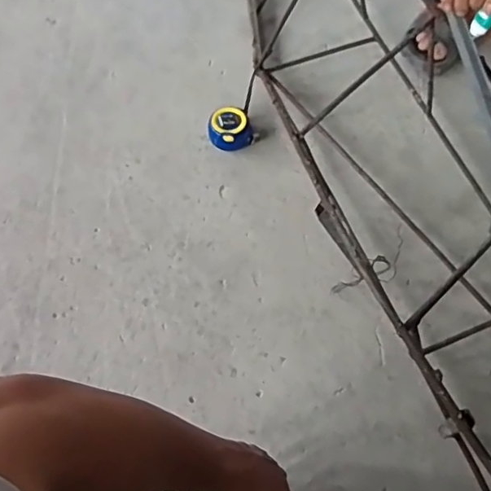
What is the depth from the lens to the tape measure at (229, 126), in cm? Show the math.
Edges: (207, 134), (258, 134)
Actual size parallel to the image plane ≈ 8.5 cm
Apparent size = 258 − 207 = 51 px
Focal length ≈ 530 px
Depth = focal length × actual size / apparent size = 530 × 8.5 / 51 = 88.3 cm
